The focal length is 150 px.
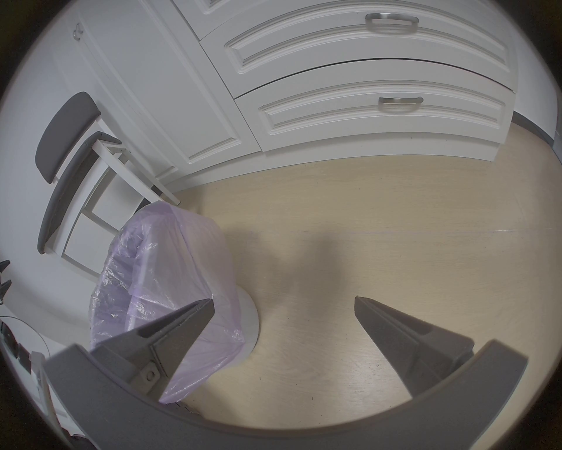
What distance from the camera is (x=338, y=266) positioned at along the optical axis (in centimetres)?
27.5

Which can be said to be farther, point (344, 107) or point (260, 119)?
point (260, 119)

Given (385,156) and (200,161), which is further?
(200,161)

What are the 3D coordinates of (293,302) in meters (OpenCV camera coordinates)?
(0.024, 0.146, 0.271)

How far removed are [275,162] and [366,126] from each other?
304 millimetres

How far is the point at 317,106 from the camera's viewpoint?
0.302 m

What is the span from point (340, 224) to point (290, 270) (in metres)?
0.146

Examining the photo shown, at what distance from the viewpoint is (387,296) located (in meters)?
0.211

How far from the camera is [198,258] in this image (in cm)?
13.3

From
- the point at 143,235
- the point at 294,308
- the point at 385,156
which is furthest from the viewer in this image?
the point at 385,156

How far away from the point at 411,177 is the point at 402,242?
195 mm

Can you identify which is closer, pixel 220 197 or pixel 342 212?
pixel 342 212

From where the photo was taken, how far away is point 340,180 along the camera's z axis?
0.385m

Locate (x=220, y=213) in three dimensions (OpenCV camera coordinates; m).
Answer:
(-0.209, -0.041, 0.508)

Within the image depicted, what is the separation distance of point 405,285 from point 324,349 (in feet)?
0.578

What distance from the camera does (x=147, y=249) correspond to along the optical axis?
10.4 centimetres

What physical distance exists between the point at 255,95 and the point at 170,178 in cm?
66.3

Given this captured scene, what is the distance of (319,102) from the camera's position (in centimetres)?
29.3

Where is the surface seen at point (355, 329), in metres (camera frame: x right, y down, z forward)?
(0.123, 0.172, 0.205)

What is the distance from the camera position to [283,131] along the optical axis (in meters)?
0.385

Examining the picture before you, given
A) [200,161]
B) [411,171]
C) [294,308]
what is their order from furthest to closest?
1. [200,161]
2. [411,171]
3. [294,308]

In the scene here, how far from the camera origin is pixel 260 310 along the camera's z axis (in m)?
0.285

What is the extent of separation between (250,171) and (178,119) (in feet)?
1.069
